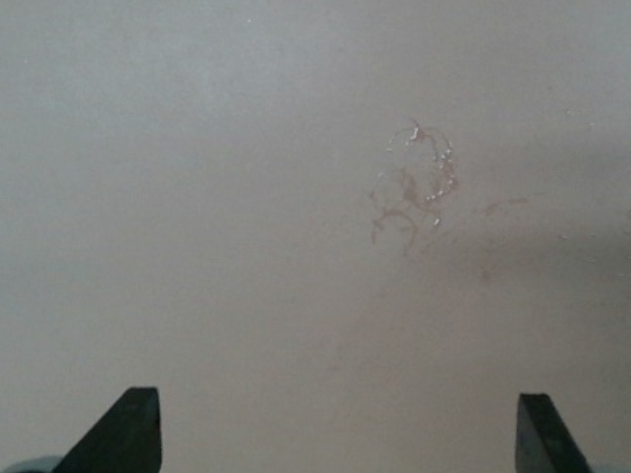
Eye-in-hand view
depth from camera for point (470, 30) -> 21.0 in.
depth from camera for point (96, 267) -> 25.2 in.
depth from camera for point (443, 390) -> 24.2 in.
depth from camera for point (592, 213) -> 21.8 in.
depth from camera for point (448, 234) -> 22.8 in.
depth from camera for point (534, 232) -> 22.3 in.
